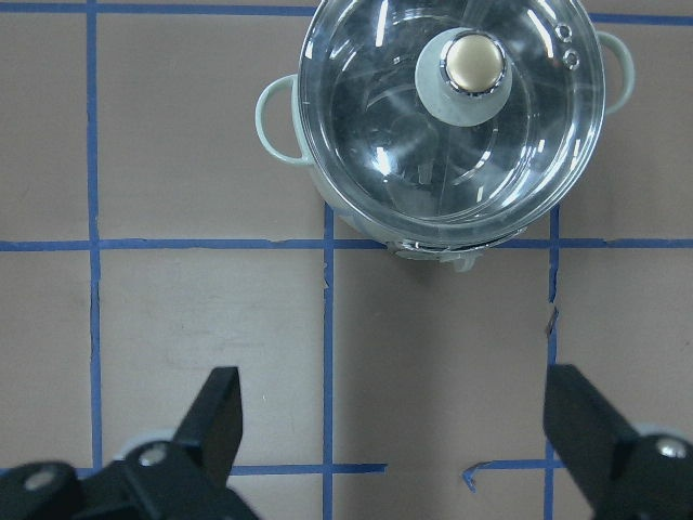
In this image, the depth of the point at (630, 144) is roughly 53 centimeters.
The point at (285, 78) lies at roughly 39 centimeters from the camera.
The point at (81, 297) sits 51 centimeters from the camera.
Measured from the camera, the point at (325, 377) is 53 centimeters away.
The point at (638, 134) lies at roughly 53 centimeters from the camera.
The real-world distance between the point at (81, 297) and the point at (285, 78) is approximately 31 centimeters.
